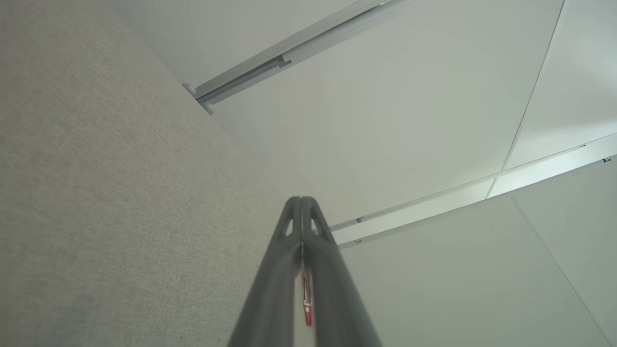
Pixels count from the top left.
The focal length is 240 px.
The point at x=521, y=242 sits 932 millimeters from the camera.
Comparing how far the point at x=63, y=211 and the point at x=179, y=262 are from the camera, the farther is the point at x=179, y=262.
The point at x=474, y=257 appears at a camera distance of 964 millimeters.
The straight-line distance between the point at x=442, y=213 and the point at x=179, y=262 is 1196 millimeters.
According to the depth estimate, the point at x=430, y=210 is 1230 millimeters from the camera.
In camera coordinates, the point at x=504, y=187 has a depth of 1131 millimeters.
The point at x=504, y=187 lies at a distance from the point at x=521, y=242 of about 298 millimeters.
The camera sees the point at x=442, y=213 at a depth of 1142 millimeters.
